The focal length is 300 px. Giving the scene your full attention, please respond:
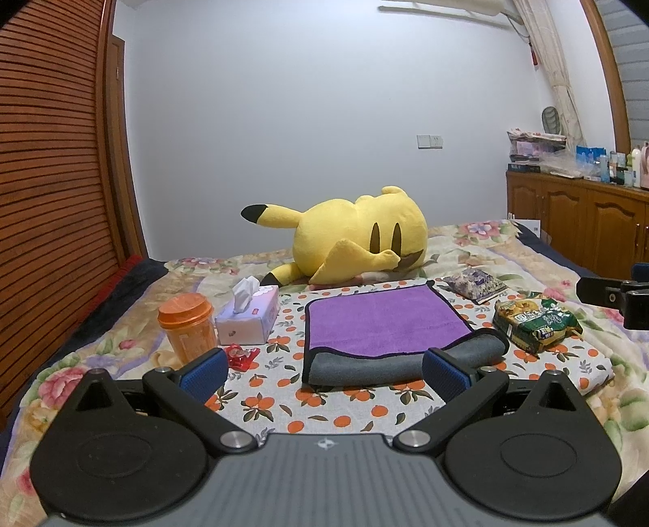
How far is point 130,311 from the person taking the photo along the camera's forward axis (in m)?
0.673

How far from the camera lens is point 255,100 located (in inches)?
63.20

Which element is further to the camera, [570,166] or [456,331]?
[570,166]

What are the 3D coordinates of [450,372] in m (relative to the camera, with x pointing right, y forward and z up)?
(0.049, 0.111, -0.037)

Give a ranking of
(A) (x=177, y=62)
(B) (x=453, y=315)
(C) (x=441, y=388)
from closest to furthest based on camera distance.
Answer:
(C) (x=441, y=388) < (B) (x=453, y=315) < (A) (x=177, y=62)

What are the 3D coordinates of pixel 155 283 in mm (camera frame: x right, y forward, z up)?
(-545, 848, -8)

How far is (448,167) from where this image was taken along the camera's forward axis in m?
1.803

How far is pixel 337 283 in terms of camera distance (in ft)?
2.672

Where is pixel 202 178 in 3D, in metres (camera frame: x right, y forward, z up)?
(-0.815, 1.759, 0.665)

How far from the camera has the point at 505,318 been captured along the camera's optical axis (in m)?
0.456

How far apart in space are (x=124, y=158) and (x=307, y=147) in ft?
4.086

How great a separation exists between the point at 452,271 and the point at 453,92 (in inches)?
61.28

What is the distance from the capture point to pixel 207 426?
0.208ft

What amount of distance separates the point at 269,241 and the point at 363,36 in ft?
5.057

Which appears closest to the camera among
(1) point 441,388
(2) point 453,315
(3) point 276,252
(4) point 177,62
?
(1) point 441,388

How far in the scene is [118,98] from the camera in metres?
1.385

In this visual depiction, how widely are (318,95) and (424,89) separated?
2.291 ft

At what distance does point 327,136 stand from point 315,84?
35.8 cm

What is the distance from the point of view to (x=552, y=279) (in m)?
0.680

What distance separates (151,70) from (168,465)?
2374 millimetres

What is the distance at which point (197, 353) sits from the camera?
1.282ft

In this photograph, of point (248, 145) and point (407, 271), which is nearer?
point (407, 271)

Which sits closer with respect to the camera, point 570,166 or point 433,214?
point 570,166
